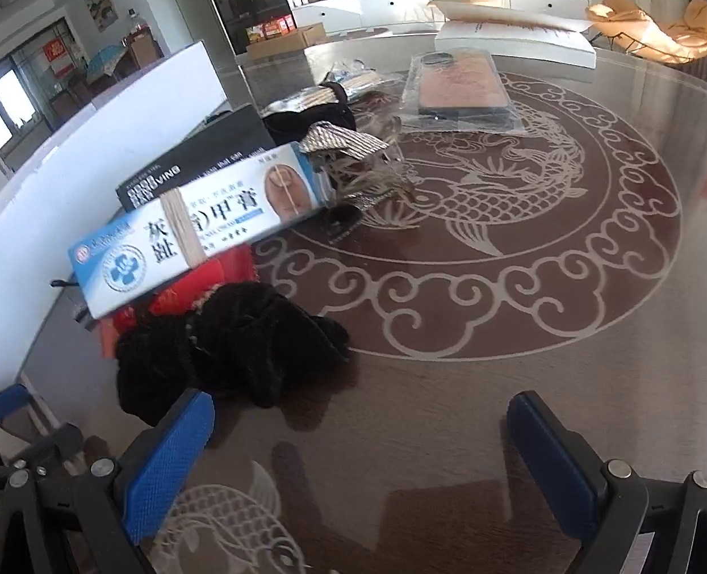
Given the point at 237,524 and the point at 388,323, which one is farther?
the point at 388,323

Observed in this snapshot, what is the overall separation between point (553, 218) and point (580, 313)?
6.0cm

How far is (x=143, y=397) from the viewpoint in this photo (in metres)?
0.130

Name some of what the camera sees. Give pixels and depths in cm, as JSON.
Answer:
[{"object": "black velvet cloth", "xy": [233, 356], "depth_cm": 12.7}, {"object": "bagged phone case", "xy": [460, 89], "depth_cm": 24.8}, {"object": "long blue-and-white box", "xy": [205, 226], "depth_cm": 16.3}]

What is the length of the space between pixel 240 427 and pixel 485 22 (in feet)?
1.764

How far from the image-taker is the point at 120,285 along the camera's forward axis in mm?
146

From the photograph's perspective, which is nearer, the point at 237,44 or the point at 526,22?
the point at 526,22

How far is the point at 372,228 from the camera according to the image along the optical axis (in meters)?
0.187

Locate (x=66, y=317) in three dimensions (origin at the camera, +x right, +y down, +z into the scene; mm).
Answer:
(-242, 24, 220)

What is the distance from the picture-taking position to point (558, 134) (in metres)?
0.208

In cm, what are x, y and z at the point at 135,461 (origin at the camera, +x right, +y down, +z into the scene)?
(-5.3, 4.2, 6.6)

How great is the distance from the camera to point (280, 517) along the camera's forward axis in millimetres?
109

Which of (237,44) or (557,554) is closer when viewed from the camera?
(557,554)

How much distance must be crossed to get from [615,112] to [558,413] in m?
0.279

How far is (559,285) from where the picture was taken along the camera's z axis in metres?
0.140

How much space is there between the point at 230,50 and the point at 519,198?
383.8 cm

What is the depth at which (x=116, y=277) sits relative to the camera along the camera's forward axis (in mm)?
145

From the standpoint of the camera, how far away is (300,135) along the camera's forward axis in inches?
8.54
